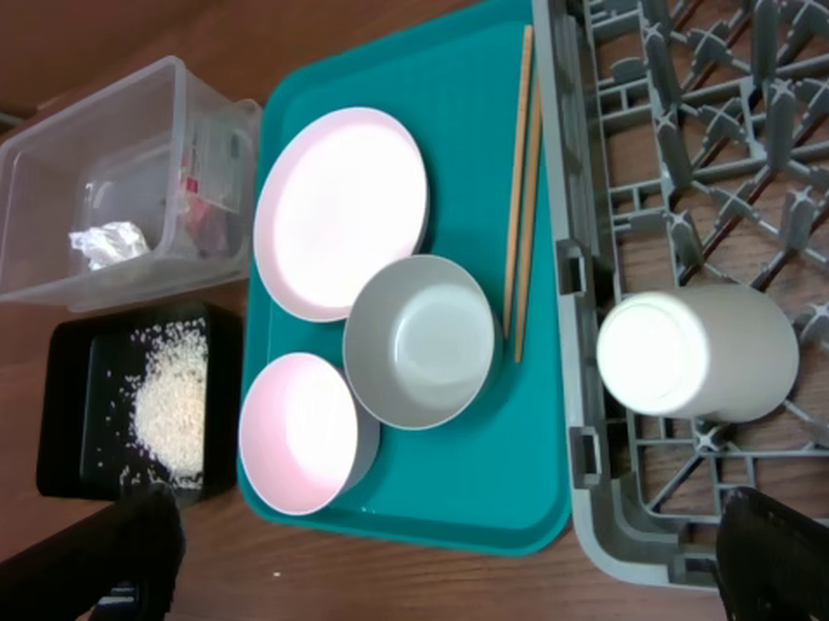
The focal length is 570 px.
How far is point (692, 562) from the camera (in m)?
0.257
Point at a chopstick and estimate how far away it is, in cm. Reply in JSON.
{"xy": [512, 250], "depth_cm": 40.6}
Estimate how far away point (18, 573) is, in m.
0.063
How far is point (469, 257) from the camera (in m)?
0.428
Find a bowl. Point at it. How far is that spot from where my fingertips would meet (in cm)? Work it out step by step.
Where the fingertips would meet: pixel (446, 516), depth: about 9.5 cm
Bowl: pixel (424, 346), depth: about 43.1 cm
Forward = object depth - fingertip depth = 43.1 - 9.5 = 33.6 cm
Right of the fingertips: about -1.8 cm
Down from the fingertips: about -0.7 cm
Total distance = sqrt(forward^2 + right^2 + down^2) = sqrt(33.6^2 + (-1.8)^2 + (-0.7)^2) = 33.7 cm
